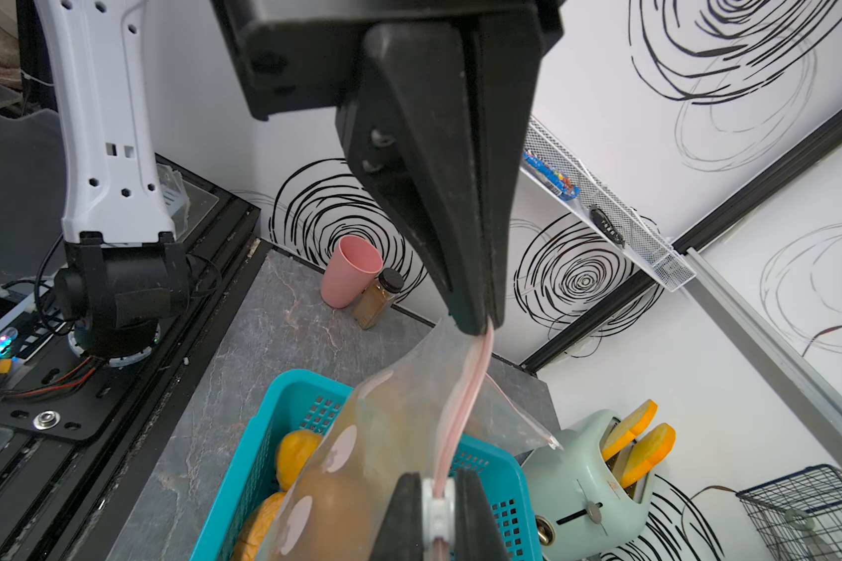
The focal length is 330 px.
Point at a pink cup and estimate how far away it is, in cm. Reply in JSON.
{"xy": [348, 270], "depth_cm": 52.0}
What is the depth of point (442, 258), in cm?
11.2
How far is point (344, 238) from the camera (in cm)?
54.1
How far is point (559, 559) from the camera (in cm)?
50.0
